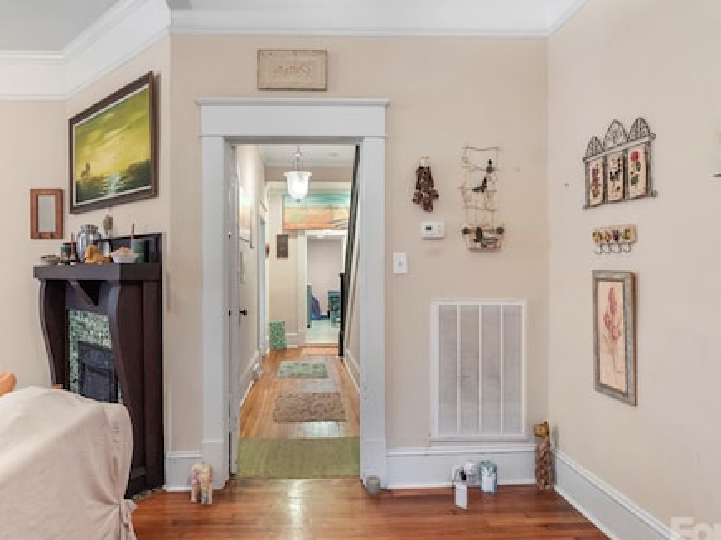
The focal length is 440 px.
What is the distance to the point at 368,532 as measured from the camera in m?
2.07

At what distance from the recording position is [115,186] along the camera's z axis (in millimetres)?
2630

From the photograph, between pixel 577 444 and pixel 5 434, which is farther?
pixel 577 444

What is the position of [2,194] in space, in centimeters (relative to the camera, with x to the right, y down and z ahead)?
(-265, -56, 296)

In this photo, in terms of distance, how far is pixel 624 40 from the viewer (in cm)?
203

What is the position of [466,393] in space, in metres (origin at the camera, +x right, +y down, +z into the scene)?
(0.57, 0.69, 2.58)

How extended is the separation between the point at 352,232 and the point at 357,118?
209 cm

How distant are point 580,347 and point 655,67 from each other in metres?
1.29

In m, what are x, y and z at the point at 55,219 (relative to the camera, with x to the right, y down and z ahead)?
(-2.25, -0.37, 3.00)

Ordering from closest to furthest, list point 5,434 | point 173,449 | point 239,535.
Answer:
point 5,434 → point 239,535 → point 173,449

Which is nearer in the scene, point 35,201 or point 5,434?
point 5,434

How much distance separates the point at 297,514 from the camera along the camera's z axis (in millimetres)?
2179

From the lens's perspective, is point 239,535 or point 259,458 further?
point 259,458

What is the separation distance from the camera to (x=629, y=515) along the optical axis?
204 cm

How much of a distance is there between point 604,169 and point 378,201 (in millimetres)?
1063

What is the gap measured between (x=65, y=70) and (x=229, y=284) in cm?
212

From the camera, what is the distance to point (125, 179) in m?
2.57

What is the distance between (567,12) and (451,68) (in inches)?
24.1

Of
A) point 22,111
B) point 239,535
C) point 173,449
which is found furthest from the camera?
point 22,111

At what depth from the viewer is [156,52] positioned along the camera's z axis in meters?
2.40

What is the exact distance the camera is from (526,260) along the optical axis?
8.59 ft

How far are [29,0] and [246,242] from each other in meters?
2.41

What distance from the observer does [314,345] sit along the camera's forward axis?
6711mm
